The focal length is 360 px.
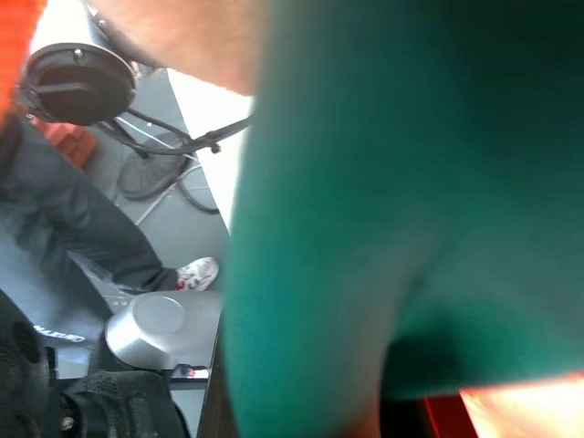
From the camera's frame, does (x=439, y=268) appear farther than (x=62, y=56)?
No

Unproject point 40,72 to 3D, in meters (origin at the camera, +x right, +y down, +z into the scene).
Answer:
(-0.151, -0.090, 0.218)

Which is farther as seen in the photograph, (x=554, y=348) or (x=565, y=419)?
(x=565, y=419)

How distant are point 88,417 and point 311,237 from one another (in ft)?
0.940

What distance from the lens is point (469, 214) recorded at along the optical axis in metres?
0.058

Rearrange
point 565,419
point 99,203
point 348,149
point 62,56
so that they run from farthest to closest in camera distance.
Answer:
point 99,203 > point 62,56 > point 565,419 > point 348,149

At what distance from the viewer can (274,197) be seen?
0.178 ft

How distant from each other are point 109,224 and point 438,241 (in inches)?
34.39

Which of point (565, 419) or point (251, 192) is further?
point (565, 419)

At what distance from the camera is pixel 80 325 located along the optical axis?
68.8cm

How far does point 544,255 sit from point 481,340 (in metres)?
0.019

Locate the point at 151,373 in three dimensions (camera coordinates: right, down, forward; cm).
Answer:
(-13.1, 15.0, 34.5)

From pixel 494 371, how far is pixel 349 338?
0.031 meters

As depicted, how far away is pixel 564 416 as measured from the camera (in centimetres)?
11.8

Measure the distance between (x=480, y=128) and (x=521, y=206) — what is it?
0.049 feet

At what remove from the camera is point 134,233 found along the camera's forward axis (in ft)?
2.977

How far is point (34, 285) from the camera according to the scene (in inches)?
24.33

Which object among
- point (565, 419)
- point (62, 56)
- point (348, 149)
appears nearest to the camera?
point (348, 149)

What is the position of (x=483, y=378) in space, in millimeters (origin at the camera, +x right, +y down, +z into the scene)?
(36, 29, 65)

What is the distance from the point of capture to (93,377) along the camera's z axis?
29.7cm

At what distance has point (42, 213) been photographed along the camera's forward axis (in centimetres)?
65.9

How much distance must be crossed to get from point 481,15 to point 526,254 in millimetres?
39

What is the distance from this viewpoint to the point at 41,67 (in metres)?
0.217
